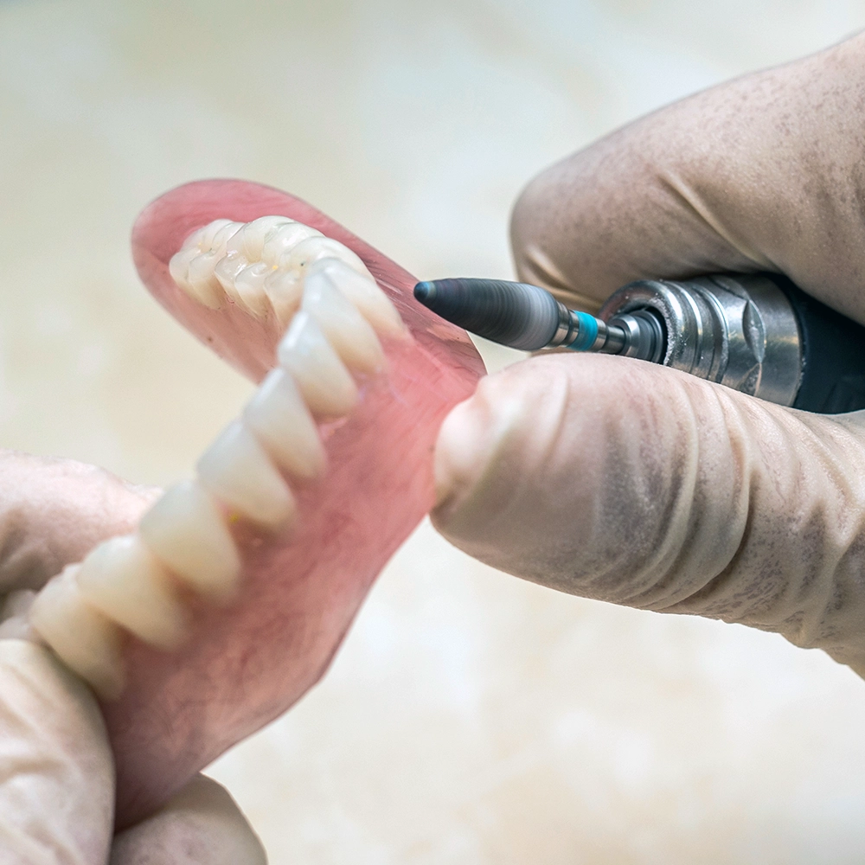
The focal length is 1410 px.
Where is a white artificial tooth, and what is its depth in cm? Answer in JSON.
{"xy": [80, 634], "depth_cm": 12.0}
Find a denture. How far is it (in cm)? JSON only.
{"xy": [260, 483], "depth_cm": 11.1}
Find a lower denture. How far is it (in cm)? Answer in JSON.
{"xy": [323, 535], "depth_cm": 11.7}
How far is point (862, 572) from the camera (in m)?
0.141
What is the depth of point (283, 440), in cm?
11.1
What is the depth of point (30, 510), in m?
0.136
